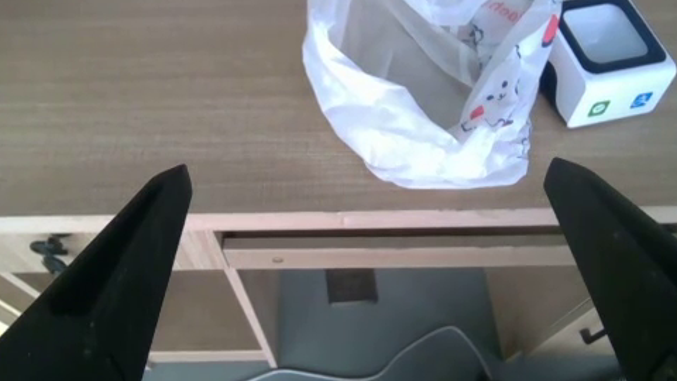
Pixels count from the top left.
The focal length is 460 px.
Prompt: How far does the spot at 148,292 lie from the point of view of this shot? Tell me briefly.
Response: The z-distance from the camera to the spot at 148,292 is 10.1 cm.

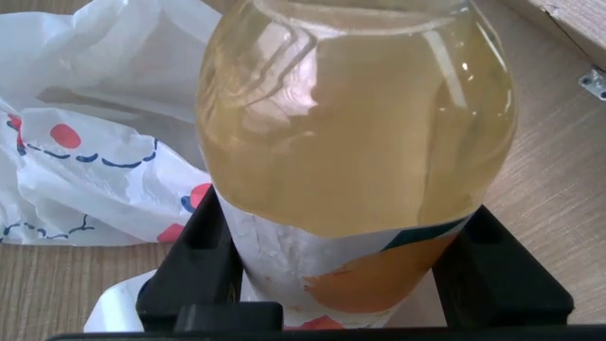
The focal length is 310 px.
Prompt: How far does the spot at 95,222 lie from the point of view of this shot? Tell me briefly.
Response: The z-distance from the camera to the spot at 95,222 is 18.6 cm.

